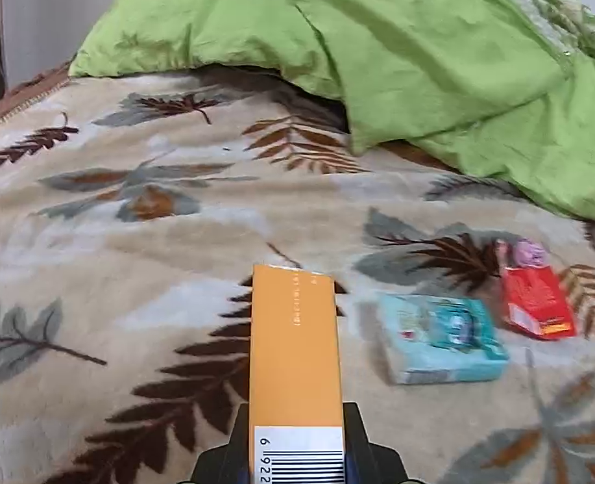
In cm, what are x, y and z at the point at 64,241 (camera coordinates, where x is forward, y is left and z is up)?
(24.1, 15.9, 0.6)

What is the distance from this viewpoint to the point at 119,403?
16.1cm

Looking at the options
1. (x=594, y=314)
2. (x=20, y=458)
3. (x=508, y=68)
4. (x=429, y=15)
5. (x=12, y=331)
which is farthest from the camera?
(x=508, y=68)

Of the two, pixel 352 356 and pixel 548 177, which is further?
pixel 548 177

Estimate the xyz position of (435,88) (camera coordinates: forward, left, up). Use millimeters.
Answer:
(405, -150, 176)

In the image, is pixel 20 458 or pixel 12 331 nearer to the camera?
pixel 20 458

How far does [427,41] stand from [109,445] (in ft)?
1.482

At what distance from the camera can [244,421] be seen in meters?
0.097

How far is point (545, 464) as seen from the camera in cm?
16.9

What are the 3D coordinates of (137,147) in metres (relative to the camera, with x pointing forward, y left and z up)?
(0.358, 0.153, 0.096)

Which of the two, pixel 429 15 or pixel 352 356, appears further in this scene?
pixel 429 15

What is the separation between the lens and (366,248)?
286mm

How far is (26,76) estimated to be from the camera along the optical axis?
0.774 m

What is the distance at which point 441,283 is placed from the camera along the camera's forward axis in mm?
276

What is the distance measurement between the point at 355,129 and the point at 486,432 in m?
0.322

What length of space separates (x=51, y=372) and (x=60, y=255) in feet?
0.301

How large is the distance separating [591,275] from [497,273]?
0.151 m

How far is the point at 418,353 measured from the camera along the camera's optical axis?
197mm

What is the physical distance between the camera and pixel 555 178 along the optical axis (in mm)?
443

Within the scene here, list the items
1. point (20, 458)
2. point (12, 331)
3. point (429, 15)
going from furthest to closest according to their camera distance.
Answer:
point (429, 15) > point (12, 331) > point (20, 458)

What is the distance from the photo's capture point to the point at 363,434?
0.092 m

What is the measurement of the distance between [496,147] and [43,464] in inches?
21.26

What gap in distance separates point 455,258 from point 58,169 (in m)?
0.353
